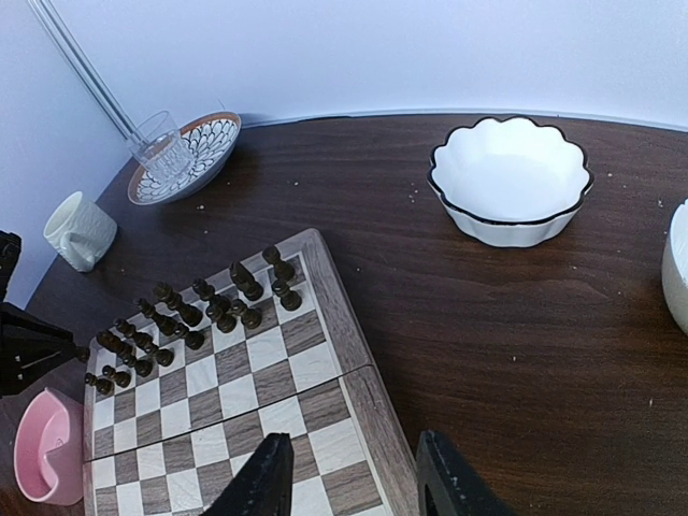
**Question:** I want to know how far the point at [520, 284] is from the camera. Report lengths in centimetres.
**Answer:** Looks like 25.8cm.

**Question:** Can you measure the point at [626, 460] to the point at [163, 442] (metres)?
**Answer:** Looks like 0.328m.

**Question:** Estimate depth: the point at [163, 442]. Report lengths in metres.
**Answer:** Somewhere near 0.234m.

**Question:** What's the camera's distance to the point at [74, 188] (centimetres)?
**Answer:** It's about 61.0cm away.

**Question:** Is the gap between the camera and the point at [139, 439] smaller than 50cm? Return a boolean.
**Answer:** True

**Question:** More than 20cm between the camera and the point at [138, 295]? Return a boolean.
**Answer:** True

